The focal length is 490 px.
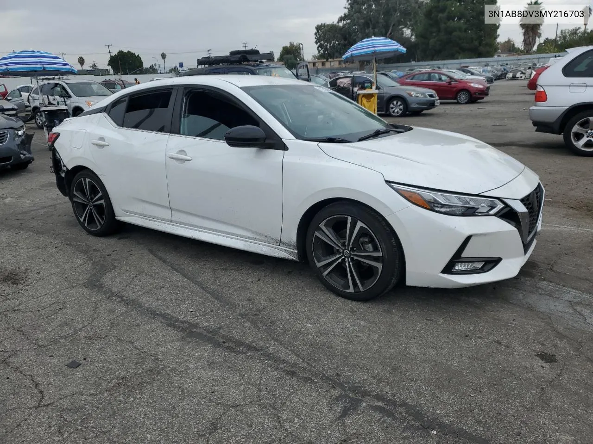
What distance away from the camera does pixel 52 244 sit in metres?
5.20

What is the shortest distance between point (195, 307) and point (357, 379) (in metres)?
1.45

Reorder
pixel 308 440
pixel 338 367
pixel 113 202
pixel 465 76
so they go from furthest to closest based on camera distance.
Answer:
pixel 465 76 → pixel 113 202 → pixel 338 367 → pixel 308 440

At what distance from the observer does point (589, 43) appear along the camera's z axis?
49156 millimetres

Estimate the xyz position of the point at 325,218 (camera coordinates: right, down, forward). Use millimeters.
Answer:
(215, -22, 3615)

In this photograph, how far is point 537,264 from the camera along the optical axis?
13.9 feet

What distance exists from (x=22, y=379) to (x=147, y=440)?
1.02 metres

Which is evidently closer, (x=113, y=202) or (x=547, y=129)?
(x=113, y=202)

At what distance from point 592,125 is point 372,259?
6805 mm

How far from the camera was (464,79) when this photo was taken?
21.8m

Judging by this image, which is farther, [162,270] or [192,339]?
[162,270]

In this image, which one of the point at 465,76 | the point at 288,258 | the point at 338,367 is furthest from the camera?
the point at 465,76

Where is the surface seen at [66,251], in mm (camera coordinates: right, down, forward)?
(-2321, 296, 4984)

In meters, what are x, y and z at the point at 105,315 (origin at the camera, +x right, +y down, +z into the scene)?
(-1.39, 0.68, 3.60)

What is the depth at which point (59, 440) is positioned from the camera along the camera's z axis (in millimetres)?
2357

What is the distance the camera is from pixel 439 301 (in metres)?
3.65

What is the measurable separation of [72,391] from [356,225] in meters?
2.04

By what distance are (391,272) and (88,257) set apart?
9.84ft

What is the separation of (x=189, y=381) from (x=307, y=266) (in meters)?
1.83

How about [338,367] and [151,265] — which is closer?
[338,367]

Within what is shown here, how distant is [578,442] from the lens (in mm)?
2254

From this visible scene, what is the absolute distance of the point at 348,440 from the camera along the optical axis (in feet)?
7.58

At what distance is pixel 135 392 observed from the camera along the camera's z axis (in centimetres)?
271
